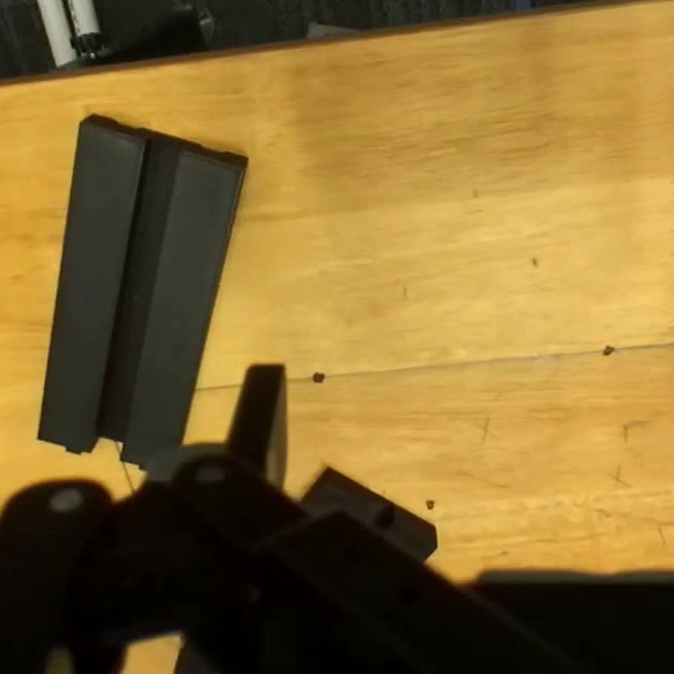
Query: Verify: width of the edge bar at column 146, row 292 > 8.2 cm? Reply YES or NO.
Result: NO
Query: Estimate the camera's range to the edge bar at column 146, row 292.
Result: approximately 336 mm
